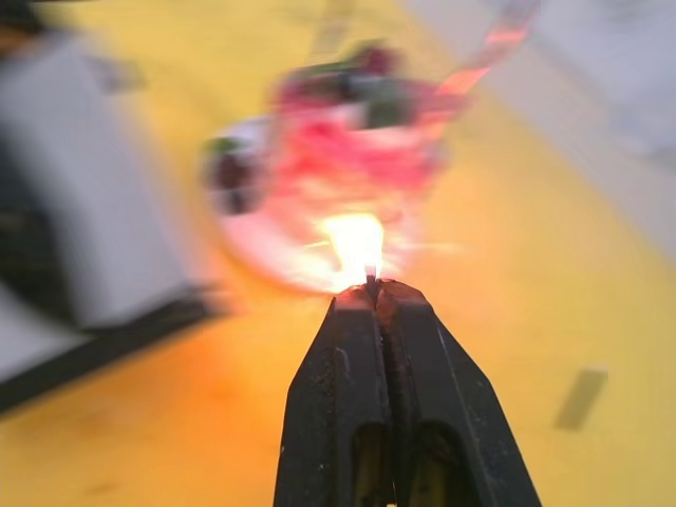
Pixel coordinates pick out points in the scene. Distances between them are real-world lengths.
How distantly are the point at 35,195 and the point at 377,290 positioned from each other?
84 millimetres

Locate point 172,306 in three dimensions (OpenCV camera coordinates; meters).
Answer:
(-0.039, 0.013, 0.100)

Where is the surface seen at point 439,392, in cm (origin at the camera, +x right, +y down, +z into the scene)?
(1.6, 2.1, 6.2)

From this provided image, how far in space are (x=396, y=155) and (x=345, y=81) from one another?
37mm

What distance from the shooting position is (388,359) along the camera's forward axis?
0.072 metres

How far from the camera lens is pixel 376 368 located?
0.217 ft

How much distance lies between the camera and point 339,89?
166 millimetres

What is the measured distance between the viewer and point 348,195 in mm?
181

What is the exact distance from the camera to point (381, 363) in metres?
0.068

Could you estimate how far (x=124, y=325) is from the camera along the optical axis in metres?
0.101

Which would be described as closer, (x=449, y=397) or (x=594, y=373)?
(x=449, y=397)

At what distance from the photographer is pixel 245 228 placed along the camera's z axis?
195 millimetres

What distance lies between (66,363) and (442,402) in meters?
0.095

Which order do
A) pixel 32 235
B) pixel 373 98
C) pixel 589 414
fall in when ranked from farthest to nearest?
pixel 589 414 > pixel 373 98 > pixel 32 235

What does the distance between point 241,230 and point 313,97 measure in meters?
0.069

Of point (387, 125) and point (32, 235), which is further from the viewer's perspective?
point (387, 125)

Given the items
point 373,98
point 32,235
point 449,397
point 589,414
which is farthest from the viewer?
point 589,414

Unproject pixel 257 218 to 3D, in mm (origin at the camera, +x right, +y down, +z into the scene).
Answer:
(-37, -17, 196)

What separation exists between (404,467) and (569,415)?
0.212 metres

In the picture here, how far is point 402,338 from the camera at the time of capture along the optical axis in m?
0.071

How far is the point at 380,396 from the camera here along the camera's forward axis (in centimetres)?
6.2

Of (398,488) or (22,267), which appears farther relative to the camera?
(22,267)

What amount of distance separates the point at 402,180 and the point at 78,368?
13.6 centimetres
